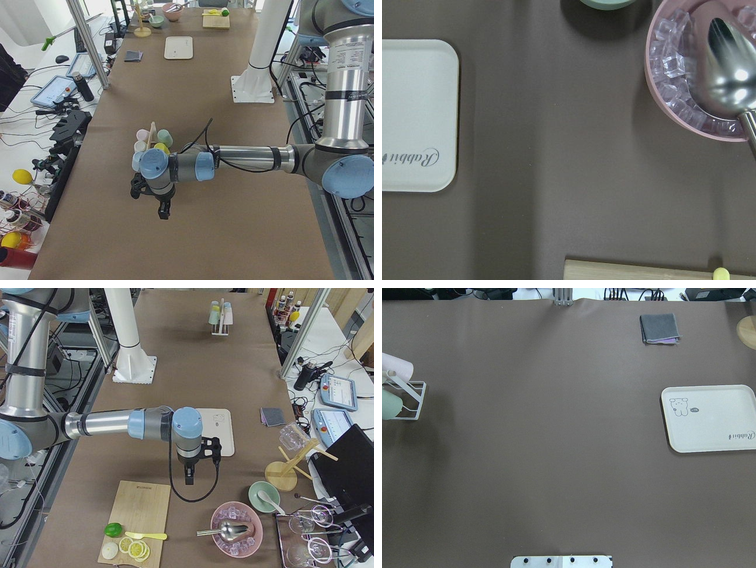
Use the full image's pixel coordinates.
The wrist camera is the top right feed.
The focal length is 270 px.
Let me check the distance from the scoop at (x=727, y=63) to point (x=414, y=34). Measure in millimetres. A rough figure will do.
approx. 432 millimeters

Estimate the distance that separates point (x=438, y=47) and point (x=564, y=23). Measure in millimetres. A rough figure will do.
approx. 193 millimeters

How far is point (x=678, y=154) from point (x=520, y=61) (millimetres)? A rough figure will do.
approx. 273 millimeters

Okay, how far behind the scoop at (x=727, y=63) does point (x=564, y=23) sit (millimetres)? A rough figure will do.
approx. 108 millimeters

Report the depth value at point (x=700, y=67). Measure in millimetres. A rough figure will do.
approx. 320 millimeters

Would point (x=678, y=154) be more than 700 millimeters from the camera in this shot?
no

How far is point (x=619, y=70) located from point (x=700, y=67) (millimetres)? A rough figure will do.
approx. 118 millimeters

